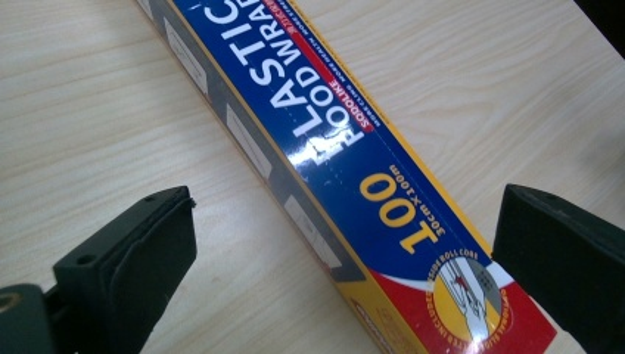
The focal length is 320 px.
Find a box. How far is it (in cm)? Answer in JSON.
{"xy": [347, 168], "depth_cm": 12.7}
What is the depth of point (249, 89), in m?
0.129
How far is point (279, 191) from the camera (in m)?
0.155
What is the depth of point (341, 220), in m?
0.120
